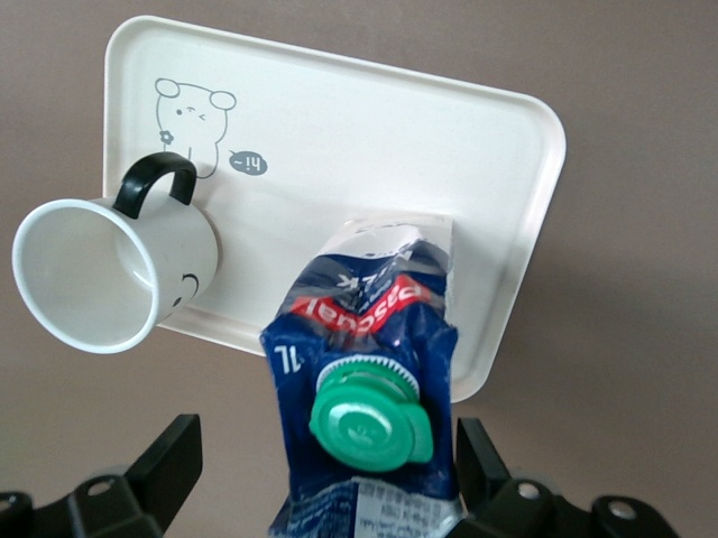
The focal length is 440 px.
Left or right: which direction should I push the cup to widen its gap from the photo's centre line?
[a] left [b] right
[a]
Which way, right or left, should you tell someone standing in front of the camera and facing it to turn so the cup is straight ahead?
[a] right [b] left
[a]
